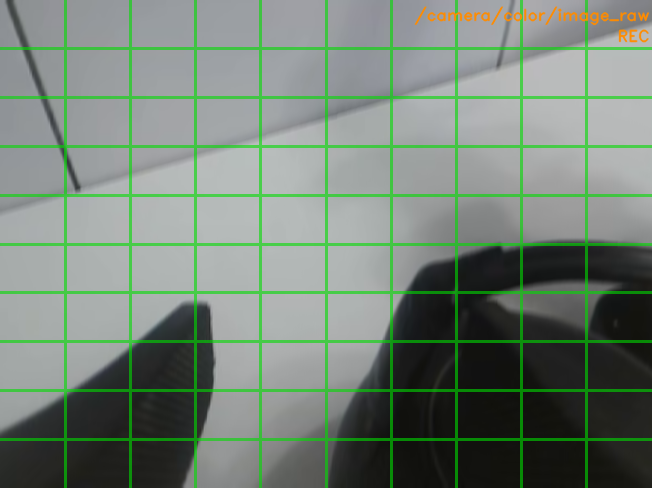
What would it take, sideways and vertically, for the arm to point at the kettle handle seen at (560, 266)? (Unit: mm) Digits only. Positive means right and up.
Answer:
(53, 11)
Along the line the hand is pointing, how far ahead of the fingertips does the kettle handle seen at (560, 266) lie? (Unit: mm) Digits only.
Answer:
13
